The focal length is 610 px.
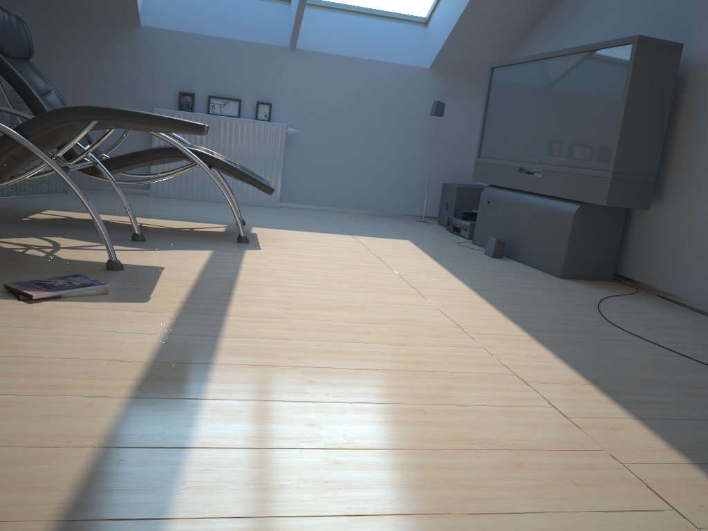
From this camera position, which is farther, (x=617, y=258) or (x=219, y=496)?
(x=617, y=258)

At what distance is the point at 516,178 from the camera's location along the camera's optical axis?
4490 millimetres

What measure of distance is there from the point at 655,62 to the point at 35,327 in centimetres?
337

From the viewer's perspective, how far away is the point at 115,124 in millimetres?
2835

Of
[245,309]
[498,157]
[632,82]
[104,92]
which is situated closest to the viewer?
[245,309]

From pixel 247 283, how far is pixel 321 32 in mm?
3868

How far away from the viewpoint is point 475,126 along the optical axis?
6274 mm

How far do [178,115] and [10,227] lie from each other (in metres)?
2.41

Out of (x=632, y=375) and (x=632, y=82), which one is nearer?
(x=632, y=375)

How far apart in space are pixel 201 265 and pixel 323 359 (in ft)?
4.44

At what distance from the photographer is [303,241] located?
414cm

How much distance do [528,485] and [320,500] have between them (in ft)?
1.52

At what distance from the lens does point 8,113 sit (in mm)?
3242

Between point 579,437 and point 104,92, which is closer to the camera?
point 579,437

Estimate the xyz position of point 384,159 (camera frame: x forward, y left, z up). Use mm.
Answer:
(6159, -302, 1066)

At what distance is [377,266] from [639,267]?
5.51ft

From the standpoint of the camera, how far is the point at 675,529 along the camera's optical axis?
122 cm

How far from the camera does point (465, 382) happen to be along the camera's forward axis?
188 cm

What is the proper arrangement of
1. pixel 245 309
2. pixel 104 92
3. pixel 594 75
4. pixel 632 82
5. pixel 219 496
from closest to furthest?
pixel 219 496, pixel 245 309, pixel 632 82, pixel 594 75, pixel 104 92

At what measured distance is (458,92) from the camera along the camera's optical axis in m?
6.17

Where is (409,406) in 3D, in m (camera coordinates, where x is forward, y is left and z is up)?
(1.65, -0.15, -0.38)

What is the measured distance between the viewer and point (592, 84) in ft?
12.3

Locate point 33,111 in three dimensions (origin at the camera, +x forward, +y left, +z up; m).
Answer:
(3.51, 1.83, 0.88)
